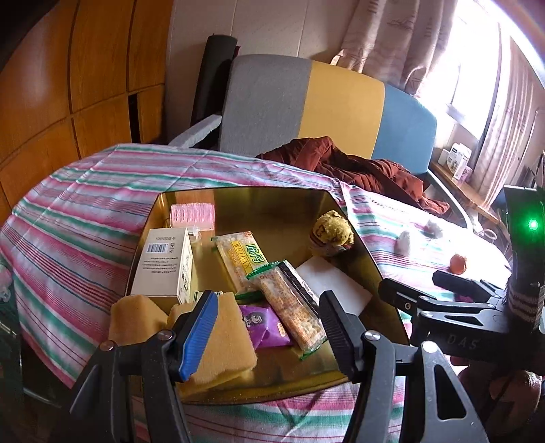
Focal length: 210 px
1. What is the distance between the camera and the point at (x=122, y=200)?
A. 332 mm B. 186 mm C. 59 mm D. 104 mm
A. 332 mm
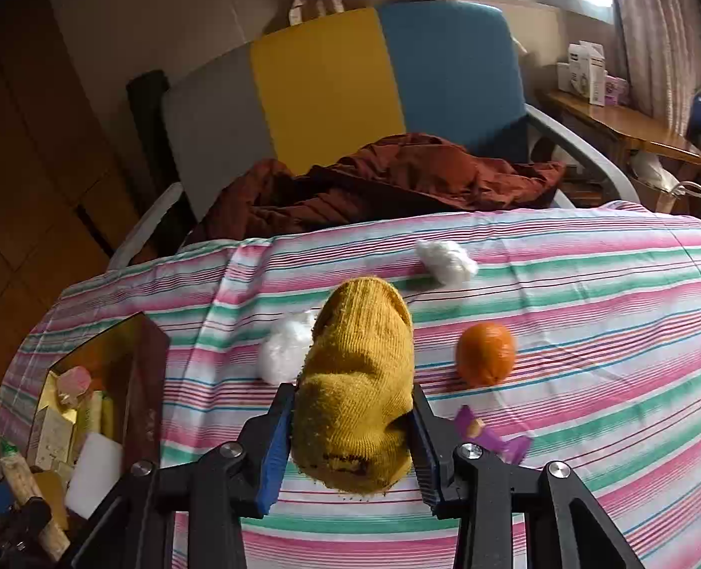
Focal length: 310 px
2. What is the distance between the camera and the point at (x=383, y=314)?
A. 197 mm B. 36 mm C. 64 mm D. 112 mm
D. 112 mm
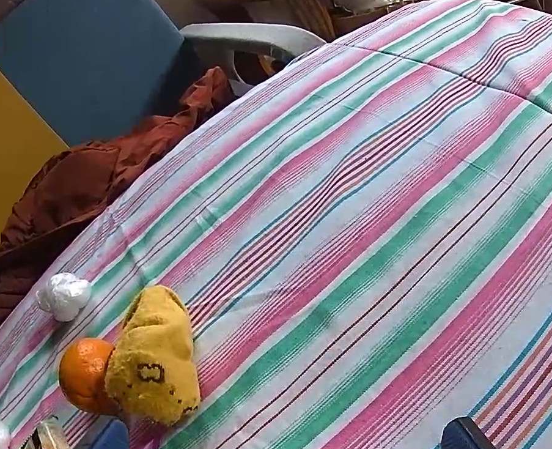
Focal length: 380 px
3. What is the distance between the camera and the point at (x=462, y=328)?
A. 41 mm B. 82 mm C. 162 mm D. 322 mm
C. 162 mm
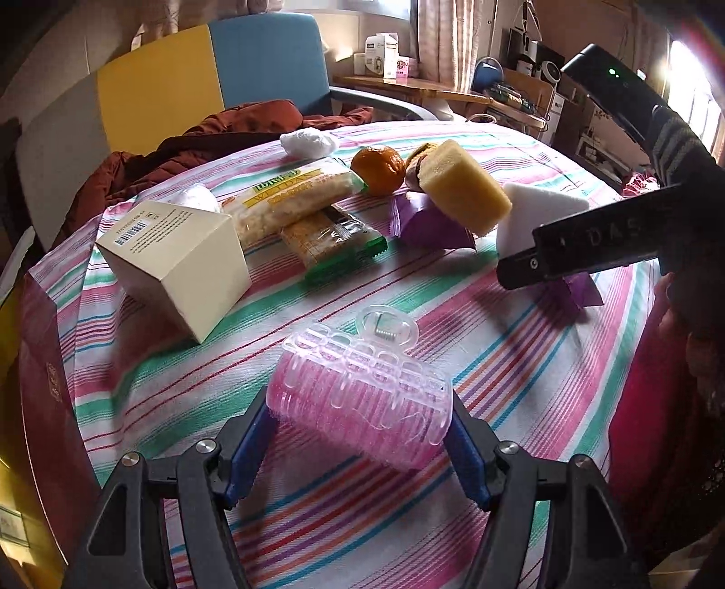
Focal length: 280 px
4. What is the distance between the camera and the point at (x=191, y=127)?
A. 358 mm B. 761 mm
A. 358 mm
